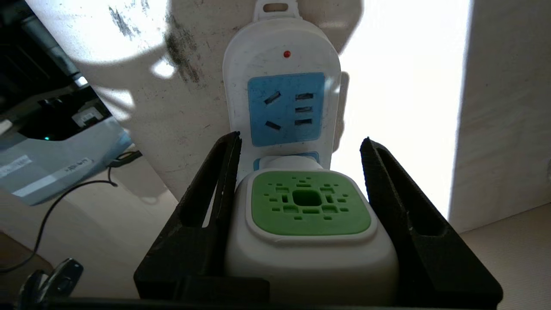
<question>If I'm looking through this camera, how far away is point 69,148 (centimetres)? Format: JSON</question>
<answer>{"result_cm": 64}</answer>
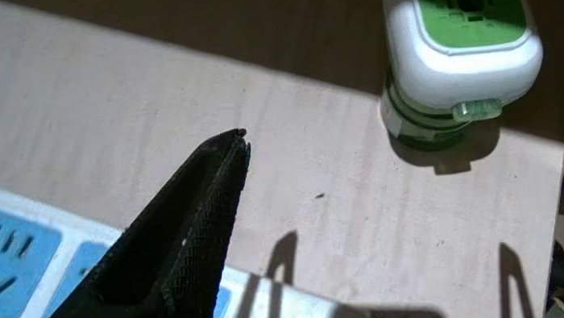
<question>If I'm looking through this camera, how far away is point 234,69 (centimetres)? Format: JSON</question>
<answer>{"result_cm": 26}</answer>
